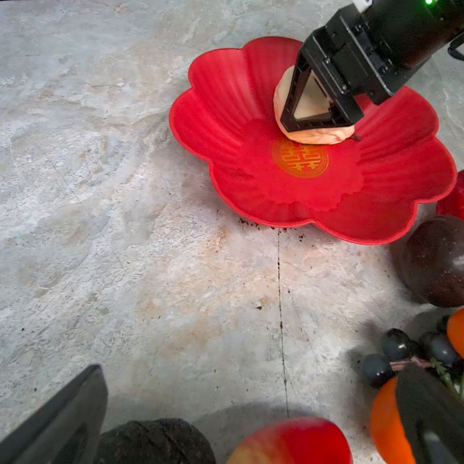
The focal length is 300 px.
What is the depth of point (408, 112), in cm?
30.9
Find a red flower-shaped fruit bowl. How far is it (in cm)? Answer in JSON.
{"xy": [353, 187], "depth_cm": 29.5}
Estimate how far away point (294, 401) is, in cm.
19.0
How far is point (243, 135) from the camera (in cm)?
31.7
